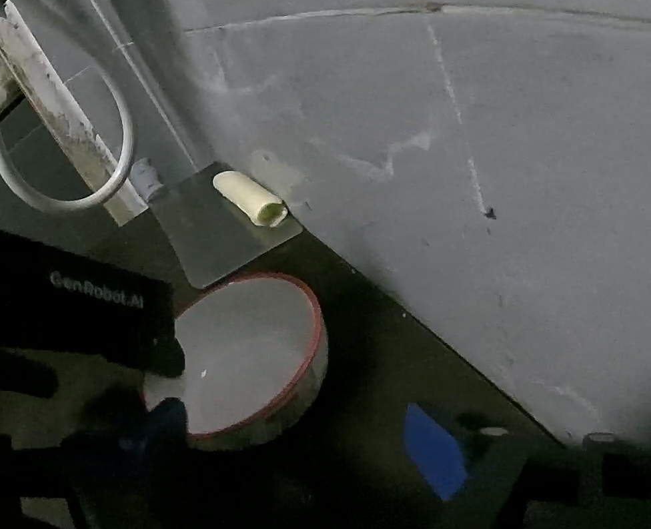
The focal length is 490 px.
Compare the depth of point (x=206, y=144) and point (x=583, y=305); which is closer to the camera?
point (x=583, y=305)

Quick one: depth of point (x=481, y=197)? Report lengths in mm. A rough figure will do. Just the number.
117

Give the depth of point (x=575, y=195) relative to the camera. Report lengths in mm. A rough figure will do. Just the number.
85

Need the closer of point (x=393, y=211) and point (x=425, y=4) to the camera.
point (x=425, y=4)

how far away is point (x=379, y=37) from the camera in this shot
Report lengths in mm. A rough figure will do. Just the number.
109

